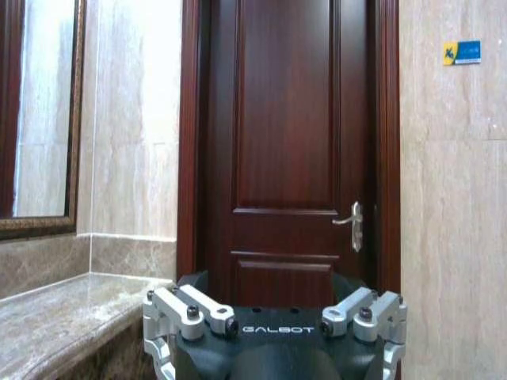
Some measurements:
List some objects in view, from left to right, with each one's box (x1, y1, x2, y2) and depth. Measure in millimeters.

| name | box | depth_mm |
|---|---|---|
| framed mirror | [0, 0, 86, 239] | 1003 |
| brown wooden door | [198, 0, 375, 306] | 1059 |
| silver door handle | [332, 202, 363, 253] | 1000 |
| blue and yellow sign | [444, 40, 481, 66] | 892 |

